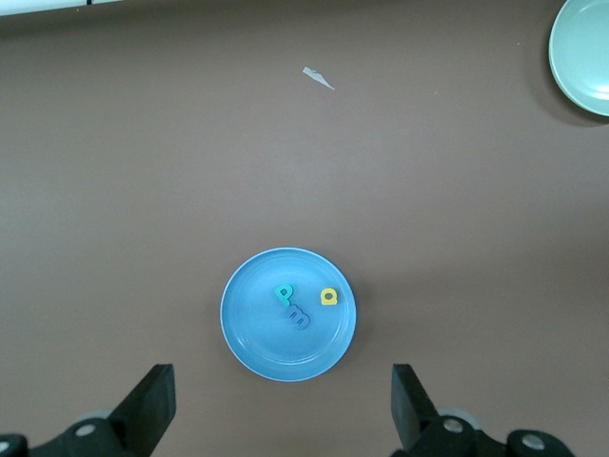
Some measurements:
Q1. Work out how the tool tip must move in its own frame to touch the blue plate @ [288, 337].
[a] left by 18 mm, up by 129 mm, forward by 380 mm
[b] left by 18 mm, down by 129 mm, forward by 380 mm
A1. [b]

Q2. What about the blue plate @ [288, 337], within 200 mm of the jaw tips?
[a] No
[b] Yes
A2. [a]

